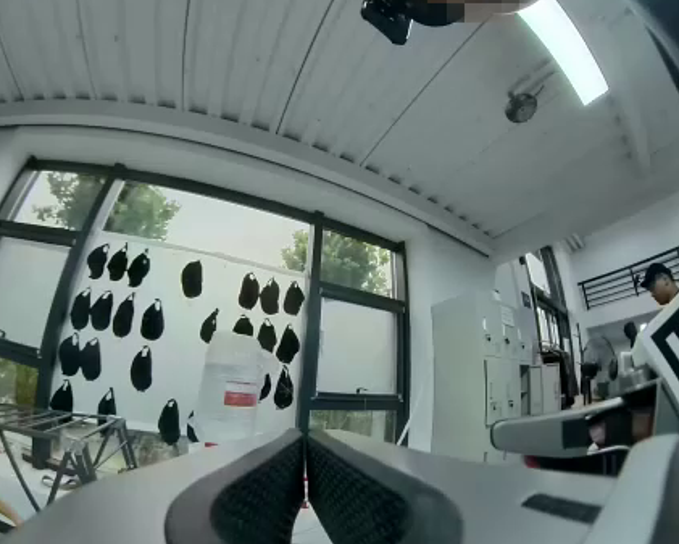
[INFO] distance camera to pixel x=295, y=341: 158 cm.
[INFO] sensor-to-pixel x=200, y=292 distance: 139 cm.
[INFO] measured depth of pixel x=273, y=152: 155 cm.
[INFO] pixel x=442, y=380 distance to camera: 158 cm.
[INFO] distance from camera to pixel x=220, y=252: 154 cm.
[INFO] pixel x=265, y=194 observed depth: 177 cm.
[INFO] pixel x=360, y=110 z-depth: 149 cm.
